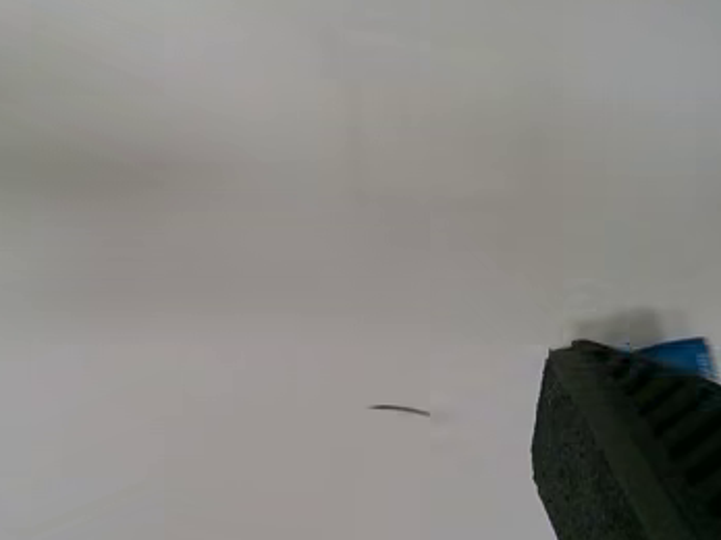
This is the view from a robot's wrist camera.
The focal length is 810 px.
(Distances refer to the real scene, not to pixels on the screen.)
**Point column 522, row 106 from point column 684, row 310, distance? Use a full sentence.**
The Euclidean distance from point column 522, row 106 to point column 684, row 310 measures 3.8 inches.

**How far into the scene is point column 522, row 507, counting from the camera? Use a full sentence.**
In this image, the depth of point column 522, row 507 is roughly 10.2 inches.

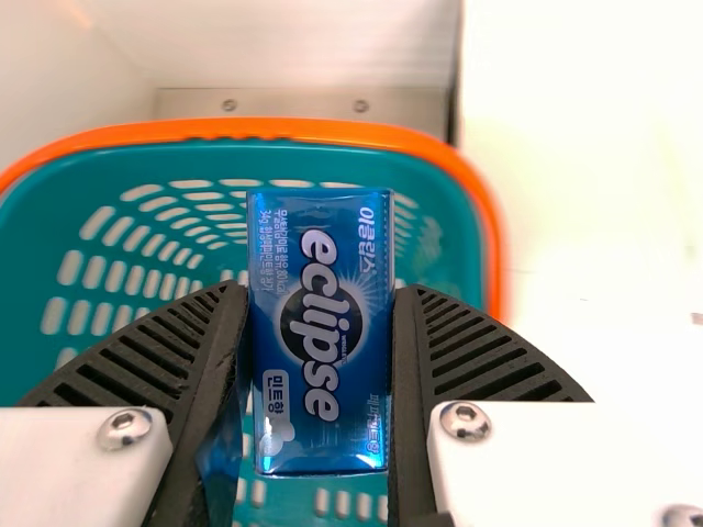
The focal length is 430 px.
**The blue box @ column 321, row 329 from point column 37, row 449, distance? Use a full sentence.**
The Euclidean distance from the blue box @ column 321, row 329 to point column 37, row 449 measures 2.5 inches.

**How far into the scene is point column 37, row 449, counting from the camera? Use a full sentence.**
In this image, the depth of point column 37, row 449 is roughly 2.4 inches.

